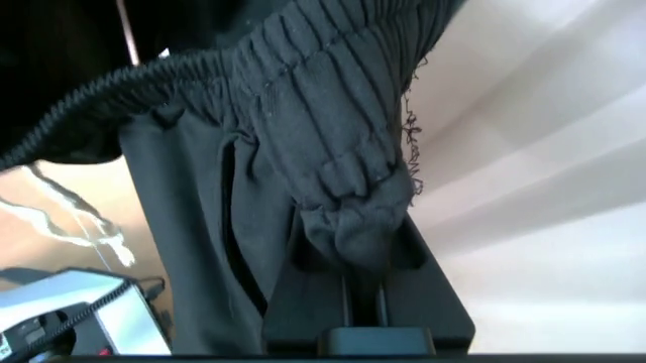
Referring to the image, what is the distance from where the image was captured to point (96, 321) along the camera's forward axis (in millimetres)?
755

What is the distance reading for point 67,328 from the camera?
742mm

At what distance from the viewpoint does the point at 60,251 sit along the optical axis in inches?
38.79

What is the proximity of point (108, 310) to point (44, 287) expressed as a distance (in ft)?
0.501

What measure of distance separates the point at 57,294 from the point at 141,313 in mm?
193

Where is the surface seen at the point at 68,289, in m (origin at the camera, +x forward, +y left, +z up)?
(0.762, 0.597, -0.257)

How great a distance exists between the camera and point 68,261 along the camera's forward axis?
980 mm

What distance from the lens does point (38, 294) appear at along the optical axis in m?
0.745

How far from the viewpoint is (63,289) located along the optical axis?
759 millimetres

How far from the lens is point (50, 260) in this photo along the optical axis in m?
0.969

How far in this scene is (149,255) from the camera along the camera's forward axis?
104.8 cm

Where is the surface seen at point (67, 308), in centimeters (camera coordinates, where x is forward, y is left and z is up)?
(75.0, 59.0, -29.5)

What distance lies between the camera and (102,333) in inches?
29.57

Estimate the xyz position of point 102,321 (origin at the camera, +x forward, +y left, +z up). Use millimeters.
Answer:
(758, 512, -329)
